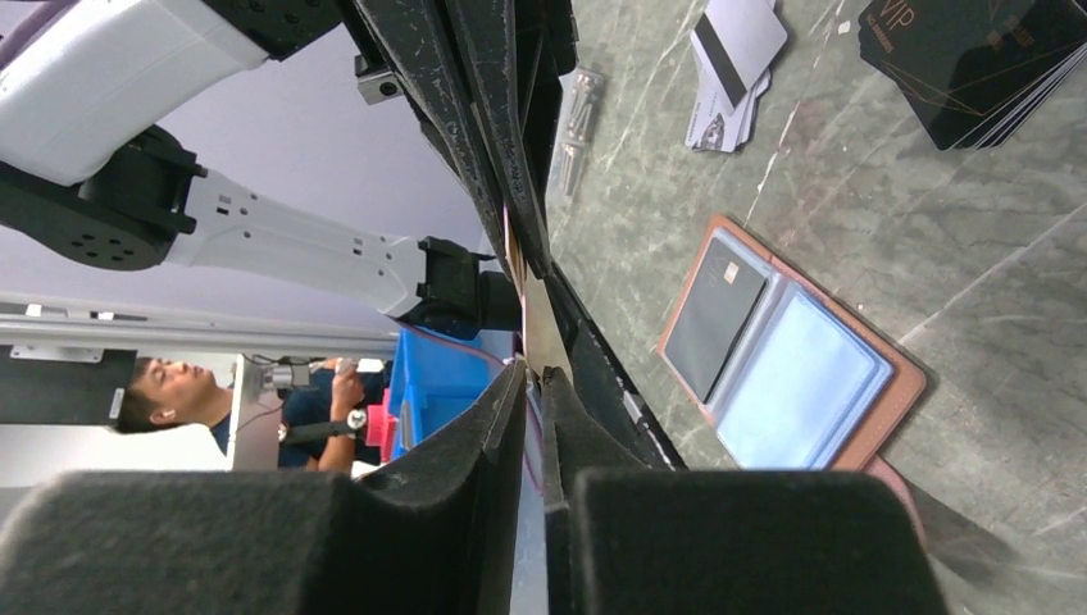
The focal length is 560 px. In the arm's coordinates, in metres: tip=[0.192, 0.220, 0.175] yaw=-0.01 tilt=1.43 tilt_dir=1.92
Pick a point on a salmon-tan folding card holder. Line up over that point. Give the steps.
Salmon-tan folding card holder: pixel (904, 387)
Where the gripper would land: (945, 405)
Error right in the picture ≈ -0.011 m
Error up in the picture ≈ 0.009 m
Picture right, in the arm's axes = (cos(yaw), sin(yaw)) = (cos(-0.01), sin(-0.01)) = (1.000, -0.010)
Picture up, in the arm's axes = (-sin(yaw), cos(yaw)) = (0.010, 1.000)
Move = error right * picture right + error up * picture up = -0.011 * (1.000, -0.010) + 0.009 * (0.010, 1.000) = (-0.011, 0.009) m
Goal = tip + move = (0.192, 0.220) + (-0.011, 0.009) = (0.181, 0.229) m
Distance to move = sqrt((-0.011)^2 + 0.009^2) = 0.014 m
Lined up before moving (within 0.02 m)? 0.014 < 0.02, so yes
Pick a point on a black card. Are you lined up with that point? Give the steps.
Black card: pixel (730, 285)
Where the gripper would land: (945, 405)
Error right in the picture ≈ -0.098 m
Error up in the picture ≈ 0.080 m
Picture right, in the arm's axes = (cos(yaw), sin(yaw)) = (cos(-0.01), sin(-0.01)) = (1.000, -0.010)
Picture up, in the arm's axes = (-sin(yaw), cos(yaw)) = (0.010, 1.000)
Move = error right * picture right + error up * picture up = -0.098 * (1.000, -0.010) + 0.080 * (0.010, 1.000) = (-0.097, 0.081) m
Goal = tip + move = (0.192, 0.220) + (-0.097, 0.081) = (0.095, 0.301) m
Distance to move = sqrt((-0.097)^2 + 0.081^2) = 0.126 m
Lined up (within 0.02 m)? 0.126 >= 0.02, so no
